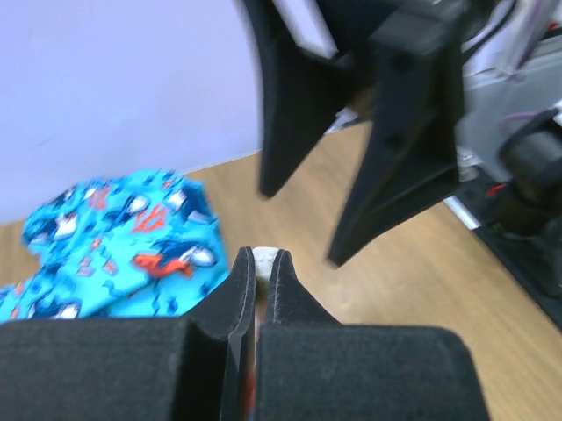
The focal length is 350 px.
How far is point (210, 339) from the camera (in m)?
0.041
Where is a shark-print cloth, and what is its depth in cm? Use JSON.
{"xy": [129, 246], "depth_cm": 38.2}
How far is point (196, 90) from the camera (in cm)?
48.6
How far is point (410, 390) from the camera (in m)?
0.030
